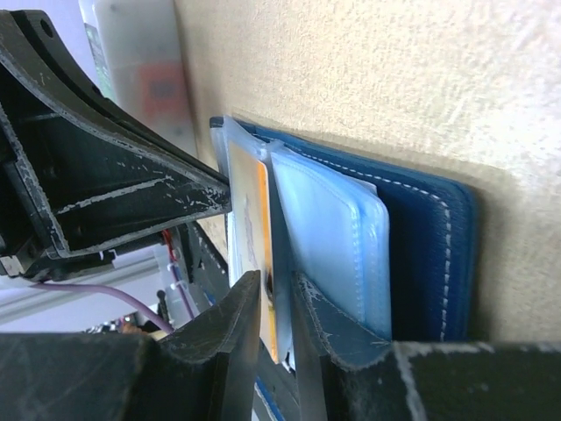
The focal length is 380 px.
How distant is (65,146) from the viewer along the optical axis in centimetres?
16.0

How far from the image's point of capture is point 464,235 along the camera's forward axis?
0.242 feet

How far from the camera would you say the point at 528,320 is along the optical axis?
0.232 ft

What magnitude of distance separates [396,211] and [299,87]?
54 millimetres

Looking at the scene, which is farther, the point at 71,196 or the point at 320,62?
the point at 71,196

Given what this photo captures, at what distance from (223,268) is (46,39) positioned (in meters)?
0.177

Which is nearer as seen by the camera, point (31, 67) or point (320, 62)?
point (320, 62)

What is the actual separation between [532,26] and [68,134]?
0.533ft

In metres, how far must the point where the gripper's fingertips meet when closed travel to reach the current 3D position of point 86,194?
0.093

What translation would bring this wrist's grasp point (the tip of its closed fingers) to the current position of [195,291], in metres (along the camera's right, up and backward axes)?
(-0.087, -0.057, -0.252)

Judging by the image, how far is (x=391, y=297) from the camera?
9.8 centimetres

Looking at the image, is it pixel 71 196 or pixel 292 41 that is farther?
pixel 71 196

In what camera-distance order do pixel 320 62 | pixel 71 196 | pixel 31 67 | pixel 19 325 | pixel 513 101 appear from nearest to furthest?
pixel 513 101 < pixel 320 62 < pixel 31 67 < pixel 71 196 < pixel 19 325

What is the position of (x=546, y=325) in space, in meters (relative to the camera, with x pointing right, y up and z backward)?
(0.048, -0.021, -0.068)

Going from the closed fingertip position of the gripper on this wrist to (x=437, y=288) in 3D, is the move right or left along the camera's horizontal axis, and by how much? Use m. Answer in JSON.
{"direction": "right", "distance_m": 0.037}

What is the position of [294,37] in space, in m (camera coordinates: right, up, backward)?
(0.004, 0.052, -0.114)

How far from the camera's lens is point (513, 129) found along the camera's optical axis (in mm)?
63

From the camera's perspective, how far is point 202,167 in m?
0.184

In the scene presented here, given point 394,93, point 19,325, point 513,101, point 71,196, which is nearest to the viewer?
point 513,101

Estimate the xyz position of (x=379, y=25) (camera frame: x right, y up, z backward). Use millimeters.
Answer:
(22, 40, -83)

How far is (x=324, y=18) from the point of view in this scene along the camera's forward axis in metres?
0.099

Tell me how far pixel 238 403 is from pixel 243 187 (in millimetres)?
98

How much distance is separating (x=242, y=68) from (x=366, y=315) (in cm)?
10.8

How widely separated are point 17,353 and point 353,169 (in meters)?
0.082

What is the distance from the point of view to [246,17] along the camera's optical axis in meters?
0.138

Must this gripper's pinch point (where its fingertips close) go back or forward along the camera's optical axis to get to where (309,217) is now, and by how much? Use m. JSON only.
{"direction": "back", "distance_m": 0.032}

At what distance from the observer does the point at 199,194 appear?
183 mm
